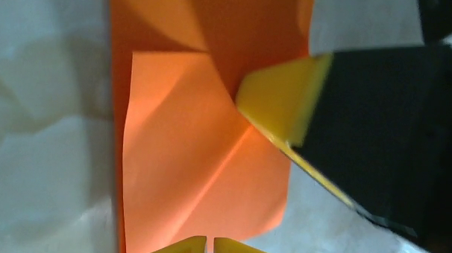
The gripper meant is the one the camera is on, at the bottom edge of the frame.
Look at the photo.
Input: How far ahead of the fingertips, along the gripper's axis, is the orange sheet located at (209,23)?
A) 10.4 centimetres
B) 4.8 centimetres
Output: B
